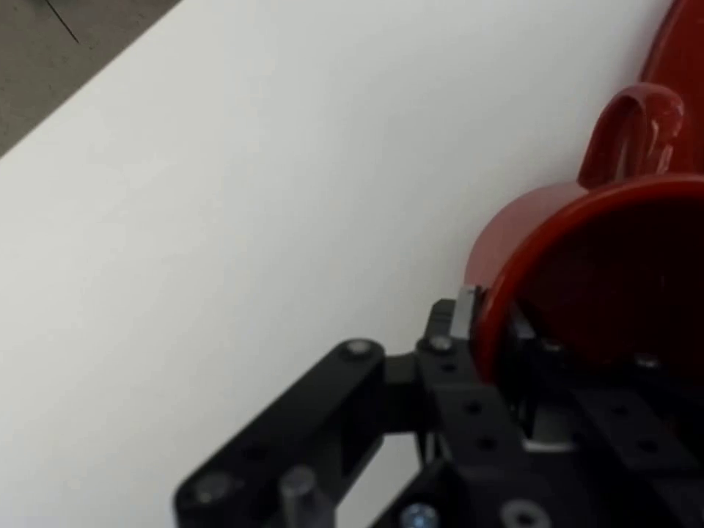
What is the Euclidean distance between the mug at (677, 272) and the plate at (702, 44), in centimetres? 9.1 cm
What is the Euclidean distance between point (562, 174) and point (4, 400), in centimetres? 28.6 cm
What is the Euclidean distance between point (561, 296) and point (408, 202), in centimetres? 7.6 cm
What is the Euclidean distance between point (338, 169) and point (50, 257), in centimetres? 13.9 cm
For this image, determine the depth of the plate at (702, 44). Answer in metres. 0.198 m
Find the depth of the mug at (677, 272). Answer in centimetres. 17.7 cm
